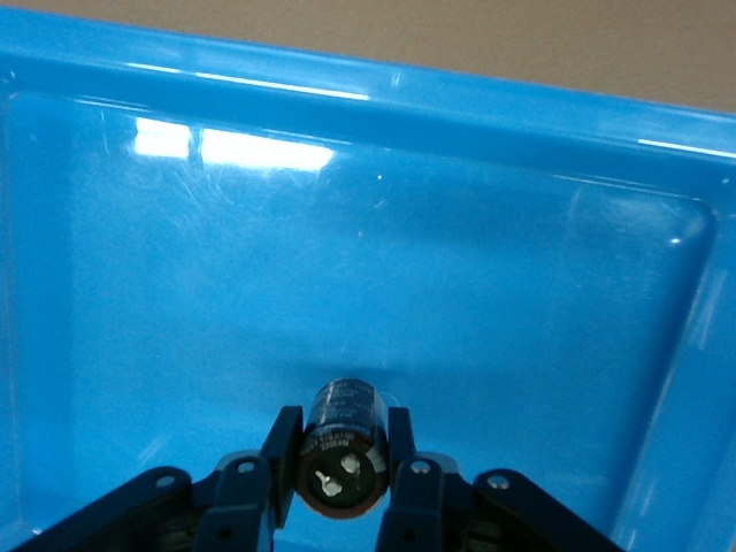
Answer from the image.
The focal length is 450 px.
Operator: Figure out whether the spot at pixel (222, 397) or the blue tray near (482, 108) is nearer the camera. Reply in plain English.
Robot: The blue tray near (482, 108) is closer.
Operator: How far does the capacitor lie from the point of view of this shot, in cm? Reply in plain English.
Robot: Estimated at 13.0 cm.
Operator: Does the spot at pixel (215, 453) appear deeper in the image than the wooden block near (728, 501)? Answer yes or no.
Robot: I can't answer that: there isn't a wooden block in the photo.
